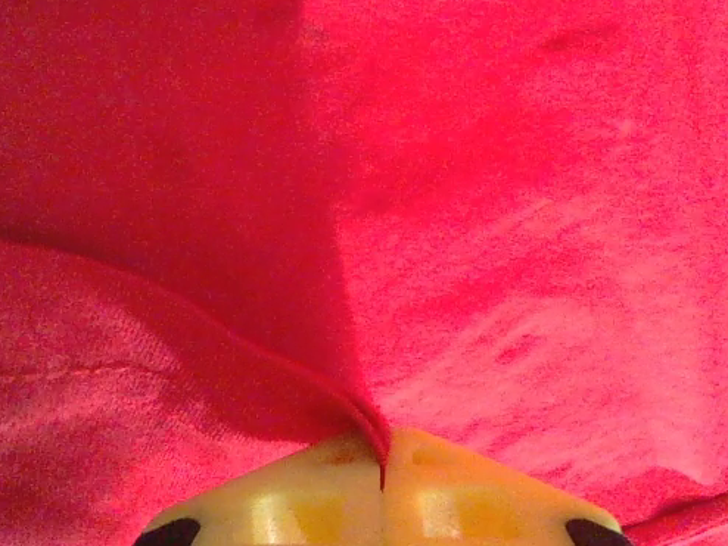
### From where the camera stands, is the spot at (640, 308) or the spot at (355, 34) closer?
The spot at (355, 34).

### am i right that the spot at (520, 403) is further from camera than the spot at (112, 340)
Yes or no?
Yes.

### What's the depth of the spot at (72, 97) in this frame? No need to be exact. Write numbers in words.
Seven centimetres.

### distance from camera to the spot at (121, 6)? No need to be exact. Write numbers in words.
Six centimetres.

